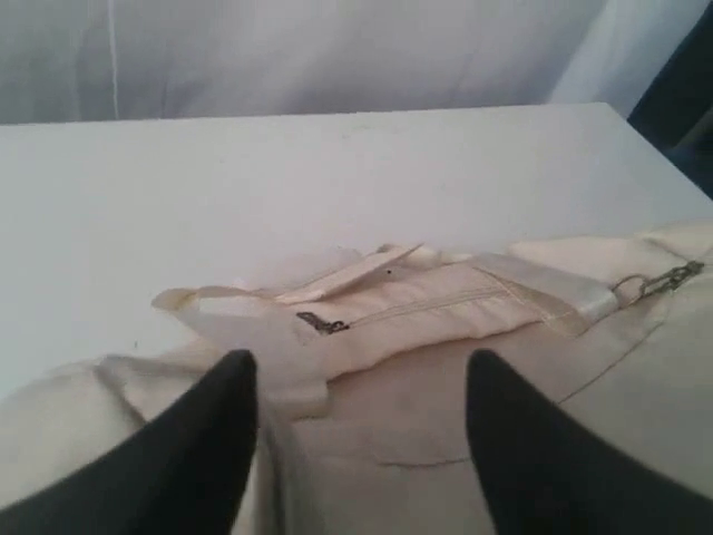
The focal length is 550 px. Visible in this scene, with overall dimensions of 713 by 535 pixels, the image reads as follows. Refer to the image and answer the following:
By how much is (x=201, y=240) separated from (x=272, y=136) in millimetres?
174

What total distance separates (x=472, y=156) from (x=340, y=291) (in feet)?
1.091

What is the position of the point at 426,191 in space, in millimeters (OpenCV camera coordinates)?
(75, -55, 580)

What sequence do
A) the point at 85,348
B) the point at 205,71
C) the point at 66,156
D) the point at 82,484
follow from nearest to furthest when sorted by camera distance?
the point at 82,484
the point at 85,348
the point at 66,156
the point at 205,71

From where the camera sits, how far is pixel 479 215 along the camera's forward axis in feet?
1.884

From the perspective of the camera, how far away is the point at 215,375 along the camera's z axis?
104 millimetres

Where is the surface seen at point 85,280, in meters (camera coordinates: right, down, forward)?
(-0.189, 0.026, 0.387)

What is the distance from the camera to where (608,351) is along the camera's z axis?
42.1cm

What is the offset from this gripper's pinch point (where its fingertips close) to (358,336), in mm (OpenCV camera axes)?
(0, 29, 238)

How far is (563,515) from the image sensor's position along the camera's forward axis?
0.229 ft

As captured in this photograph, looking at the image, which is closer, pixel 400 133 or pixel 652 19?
pixel 400 133

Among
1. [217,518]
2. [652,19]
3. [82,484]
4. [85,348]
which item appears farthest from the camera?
[652,19]

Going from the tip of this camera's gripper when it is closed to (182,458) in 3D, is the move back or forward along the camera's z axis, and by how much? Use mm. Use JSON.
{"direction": "back", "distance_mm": 43}

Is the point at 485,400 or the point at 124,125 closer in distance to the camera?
the point at 485,400

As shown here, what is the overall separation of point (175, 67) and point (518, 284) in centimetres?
39.9

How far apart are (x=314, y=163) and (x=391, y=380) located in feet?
0.894

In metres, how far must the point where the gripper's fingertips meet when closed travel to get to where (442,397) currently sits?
0.261

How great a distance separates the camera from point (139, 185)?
1.537 feet

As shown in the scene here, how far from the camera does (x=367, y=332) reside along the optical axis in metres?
0.361

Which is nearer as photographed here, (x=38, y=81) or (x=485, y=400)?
(x=485, y=400)

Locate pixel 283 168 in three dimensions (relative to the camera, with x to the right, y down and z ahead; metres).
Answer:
(-0.070, -0.073, 0.539)

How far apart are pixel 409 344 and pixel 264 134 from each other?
303 mm

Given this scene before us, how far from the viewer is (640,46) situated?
85.1 centimetres

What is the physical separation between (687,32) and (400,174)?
0.611 metres

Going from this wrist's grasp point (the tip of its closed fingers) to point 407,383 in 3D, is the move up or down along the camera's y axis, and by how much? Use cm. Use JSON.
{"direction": "down", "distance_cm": 6.1}

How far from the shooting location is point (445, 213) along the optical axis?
56.0 centimetres

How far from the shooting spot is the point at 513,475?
9.1 centimetres
